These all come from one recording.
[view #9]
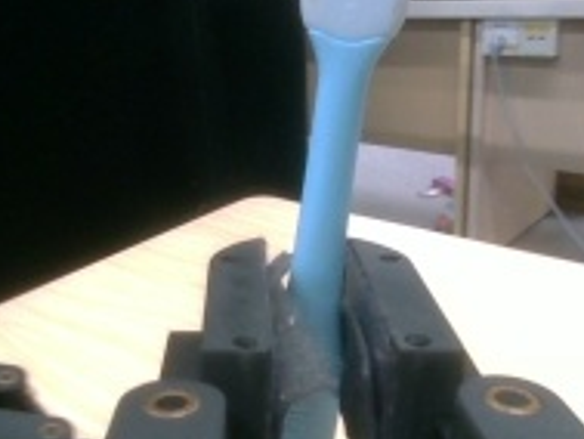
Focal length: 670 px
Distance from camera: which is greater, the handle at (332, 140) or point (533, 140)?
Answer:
point (533, 140)
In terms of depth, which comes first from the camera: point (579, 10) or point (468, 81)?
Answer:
point (579, 10)
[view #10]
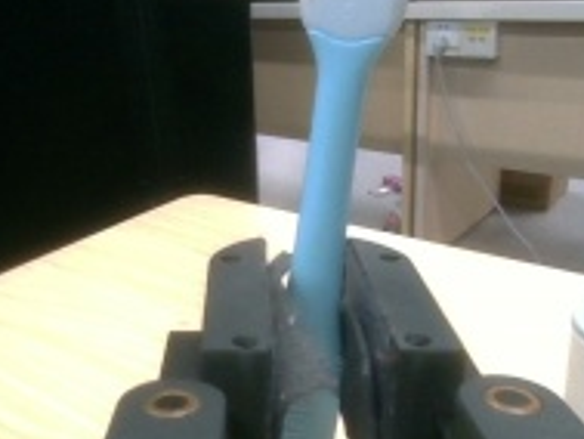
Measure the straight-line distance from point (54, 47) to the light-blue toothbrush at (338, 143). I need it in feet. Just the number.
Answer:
4.6
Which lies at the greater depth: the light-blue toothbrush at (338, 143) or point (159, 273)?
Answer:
point (159, 273)
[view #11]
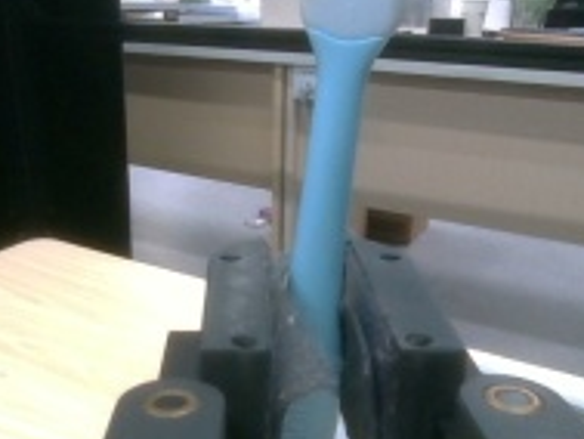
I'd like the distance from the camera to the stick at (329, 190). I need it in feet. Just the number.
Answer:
0.3
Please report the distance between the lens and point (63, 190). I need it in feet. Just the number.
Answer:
5.0
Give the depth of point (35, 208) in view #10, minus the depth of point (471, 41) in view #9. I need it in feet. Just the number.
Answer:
-0.7
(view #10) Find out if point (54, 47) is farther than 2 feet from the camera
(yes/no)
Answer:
yes
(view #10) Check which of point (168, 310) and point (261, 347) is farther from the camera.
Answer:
point (168, 310)
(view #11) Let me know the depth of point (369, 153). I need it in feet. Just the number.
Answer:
5.6
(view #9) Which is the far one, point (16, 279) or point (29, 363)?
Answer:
point (16, 279)
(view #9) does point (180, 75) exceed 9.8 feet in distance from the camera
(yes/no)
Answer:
no
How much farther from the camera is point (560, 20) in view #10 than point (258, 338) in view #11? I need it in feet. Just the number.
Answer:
4.5
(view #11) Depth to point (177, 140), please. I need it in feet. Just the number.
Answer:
6.4
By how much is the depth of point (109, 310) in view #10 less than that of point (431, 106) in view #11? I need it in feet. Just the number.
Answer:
3.7
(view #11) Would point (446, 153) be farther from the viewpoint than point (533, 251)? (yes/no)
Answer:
no
